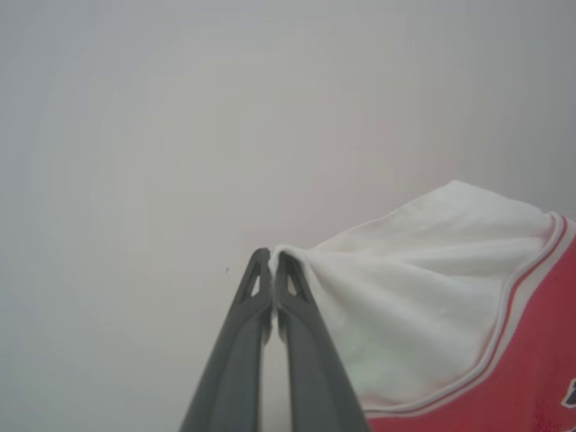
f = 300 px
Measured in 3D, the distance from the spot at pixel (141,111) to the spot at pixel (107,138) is 4.6 cm.
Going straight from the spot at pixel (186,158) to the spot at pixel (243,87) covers 10.1 cm.
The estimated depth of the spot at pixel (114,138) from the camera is 30.3 cm.
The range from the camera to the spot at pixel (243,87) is 32.1 cm.
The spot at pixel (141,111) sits 30.6 cm from the camera.
